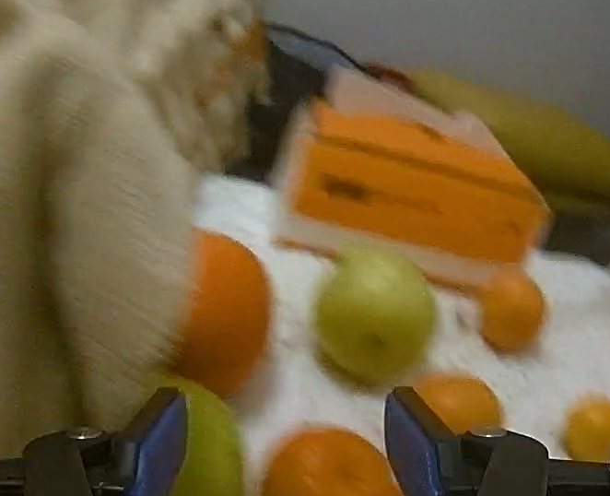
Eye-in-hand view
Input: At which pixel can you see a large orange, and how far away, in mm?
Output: (228, 314), 257 millimeters
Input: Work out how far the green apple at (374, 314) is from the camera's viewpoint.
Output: I'd estimate 298 millimeters.
